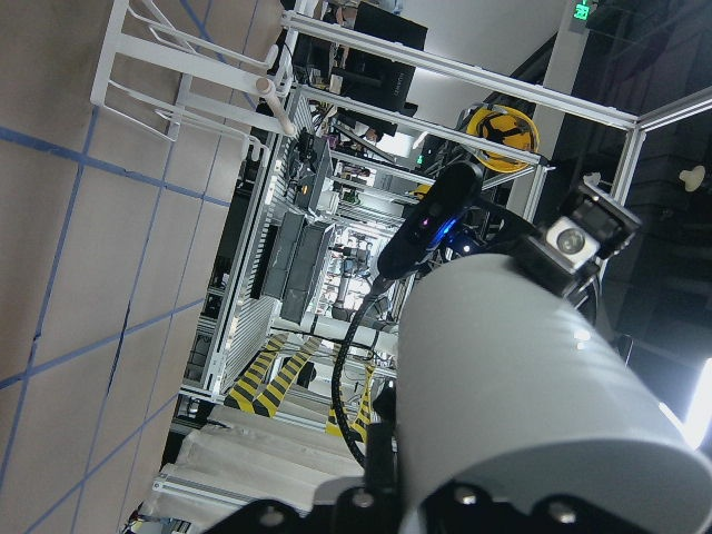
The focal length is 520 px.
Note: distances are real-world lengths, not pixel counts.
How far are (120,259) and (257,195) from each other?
42.24 inches

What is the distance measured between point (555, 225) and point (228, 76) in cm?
43.1

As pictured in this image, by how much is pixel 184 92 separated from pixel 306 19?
0.580 metres

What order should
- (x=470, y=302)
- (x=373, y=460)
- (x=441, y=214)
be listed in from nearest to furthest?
(x=373, y=460) < (x=470, y=302) < (x=441, y=214)

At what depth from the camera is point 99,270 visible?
2.172ft

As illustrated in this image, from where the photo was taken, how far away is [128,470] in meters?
1.042

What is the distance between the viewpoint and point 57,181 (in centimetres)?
51.4

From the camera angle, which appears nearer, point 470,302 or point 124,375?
point 470,302

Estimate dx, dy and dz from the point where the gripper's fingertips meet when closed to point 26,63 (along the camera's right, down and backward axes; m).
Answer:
(-0.286, -0.226, -0.262)

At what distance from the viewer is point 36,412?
600 millimetres

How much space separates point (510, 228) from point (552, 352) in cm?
15.2

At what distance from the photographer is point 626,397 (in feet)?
0.392

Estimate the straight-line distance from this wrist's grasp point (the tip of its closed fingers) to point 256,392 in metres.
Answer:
1.943

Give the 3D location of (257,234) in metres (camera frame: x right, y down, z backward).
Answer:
(-0.357, -0.123, -1.812)

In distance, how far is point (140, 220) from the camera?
0.751 m

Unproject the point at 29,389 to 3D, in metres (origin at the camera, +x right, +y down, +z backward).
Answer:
(-0.367, 0.135, -0.573)

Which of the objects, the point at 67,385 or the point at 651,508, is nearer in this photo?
the point at 651,508

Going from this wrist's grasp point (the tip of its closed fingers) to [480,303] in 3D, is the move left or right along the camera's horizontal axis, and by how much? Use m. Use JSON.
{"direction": "right", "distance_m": 0.025}

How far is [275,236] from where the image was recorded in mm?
2009

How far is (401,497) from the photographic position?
0.119 m

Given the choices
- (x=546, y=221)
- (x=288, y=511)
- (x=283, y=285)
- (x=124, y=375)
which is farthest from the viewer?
(x=283, y=285)

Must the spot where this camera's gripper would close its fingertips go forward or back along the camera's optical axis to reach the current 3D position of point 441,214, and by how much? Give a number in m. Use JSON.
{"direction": "forward", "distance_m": 0.149}

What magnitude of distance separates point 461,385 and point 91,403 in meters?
0.773

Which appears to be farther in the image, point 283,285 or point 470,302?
point 283,285

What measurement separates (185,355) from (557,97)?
109.4cm

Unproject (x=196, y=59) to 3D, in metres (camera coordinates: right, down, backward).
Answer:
(-0.165, -0.213, -0.524)

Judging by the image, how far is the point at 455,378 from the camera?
13.4 centimetres
